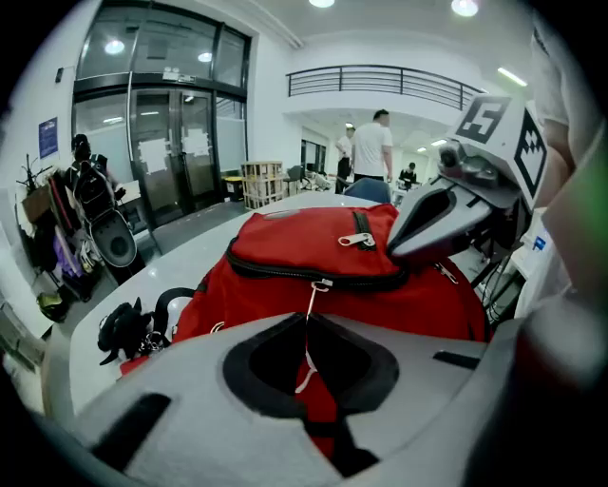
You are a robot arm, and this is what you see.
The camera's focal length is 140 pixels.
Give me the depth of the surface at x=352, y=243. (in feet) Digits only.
0.5
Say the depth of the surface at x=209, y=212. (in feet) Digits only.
8.3
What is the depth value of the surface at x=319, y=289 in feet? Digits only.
0.4
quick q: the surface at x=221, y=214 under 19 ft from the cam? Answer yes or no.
yes
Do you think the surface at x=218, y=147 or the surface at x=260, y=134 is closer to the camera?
surface at x=218, y=147
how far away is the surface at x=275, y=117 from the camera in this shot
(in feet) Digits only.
10.4
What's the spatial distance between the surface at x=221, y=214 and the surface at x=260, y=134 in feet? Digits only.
7.6
